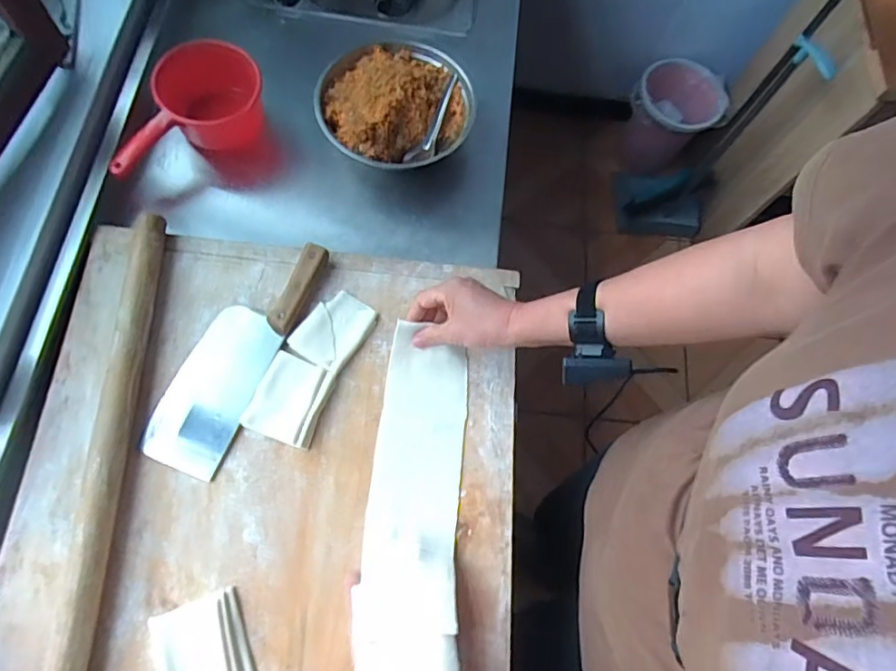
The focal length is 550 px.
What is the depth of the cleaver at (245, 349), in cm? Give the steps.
Edge pixels: (313, 243), (190, 476)
Real size ≈ 31.6 cm
Size in the image = √((313 − 190)² + (476 − 243)²) = 263 px
Distance = focal length × real size ÷ size in the image = 550 × 31.6 ÷ 263 = 66.1 cm
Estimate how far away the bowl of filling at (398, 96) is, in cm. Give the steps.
Edge pixels: (313, 105), (474, 105)
Real size ≈ 23.8 cm
Size in the image = 474 − 313 = 161 px
Distance = focal length × real size ÷ size in the image = 550 × 23.8 ÷ 161 = 81.3 cm
